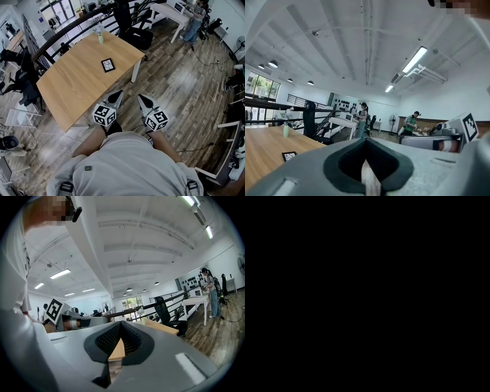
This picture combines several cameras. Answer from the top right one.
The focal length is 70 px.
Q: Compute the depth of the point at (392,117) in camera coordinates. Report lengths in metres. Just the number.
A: 5.106
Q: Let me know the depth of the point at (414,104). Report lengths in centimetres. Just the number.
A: 398.6
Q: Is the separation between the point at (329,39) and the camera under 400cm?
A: yes
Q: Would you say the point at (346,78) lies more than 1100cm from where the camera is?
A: no
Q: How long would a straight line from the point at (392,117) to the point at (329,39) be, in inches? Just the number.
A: 230.1
